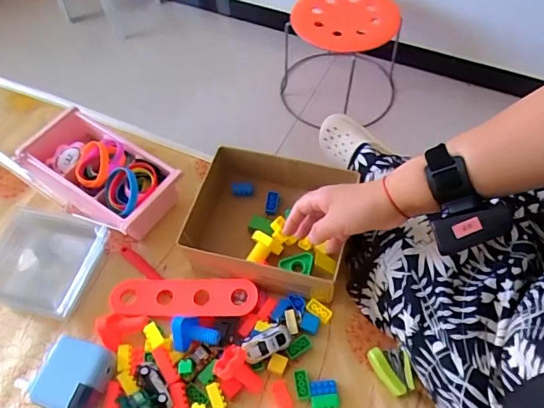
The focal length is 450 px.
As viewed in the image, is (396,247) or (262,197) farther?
(262,197)

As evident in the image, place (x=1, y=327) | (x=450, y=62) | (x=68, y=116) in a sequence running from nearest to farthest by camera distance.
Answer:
(x=1, y=327), (x=68, y=116), (x=450, y=62)

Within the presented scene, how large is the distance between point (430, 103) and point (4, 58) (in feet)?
5.317

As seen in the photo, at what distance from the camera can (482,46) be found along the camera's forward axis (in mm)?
1138

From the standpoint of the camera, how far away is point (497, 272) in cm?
46.7

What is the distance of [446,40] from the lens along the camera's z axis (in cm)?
118.4

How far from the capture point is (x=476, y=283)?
18.72 inches

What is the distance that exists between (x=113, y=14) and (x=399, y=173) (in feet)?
4.386

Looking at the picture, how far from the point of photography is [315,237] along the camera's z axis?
49.7cm

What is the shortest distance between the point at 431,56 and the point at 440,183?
0.971 m

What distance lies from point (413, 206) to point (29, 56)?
70.37 inches

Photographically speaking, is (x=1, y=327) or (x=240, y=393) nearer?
(x=240, y=393)

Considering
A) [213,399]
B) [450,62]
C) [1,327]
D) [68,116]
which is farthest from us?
[450,62]

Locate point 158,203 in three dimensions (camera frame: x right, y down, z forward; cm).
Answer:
(-16.1, 0.0, 63.6)

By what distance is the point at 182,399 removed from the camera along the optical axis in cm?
52.3

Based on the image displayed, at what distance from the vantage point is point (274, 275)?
1.851 feet

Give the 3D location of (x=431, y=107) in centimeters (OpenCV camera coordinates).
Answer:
(46.4, -28.1, 130.1)

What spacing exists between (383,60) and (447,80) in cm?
19.3

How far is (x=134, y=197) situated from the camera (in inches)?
24.58

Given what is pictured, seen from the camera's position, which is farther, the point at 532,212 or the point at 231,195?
the point at 231,195

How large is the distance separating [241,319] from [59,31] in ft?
4.663

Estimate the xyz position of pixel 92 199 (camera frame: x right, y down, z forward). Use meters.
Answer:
(-0.245, -0.006, 0.611)

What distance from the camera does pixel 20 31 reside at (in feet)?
5.303
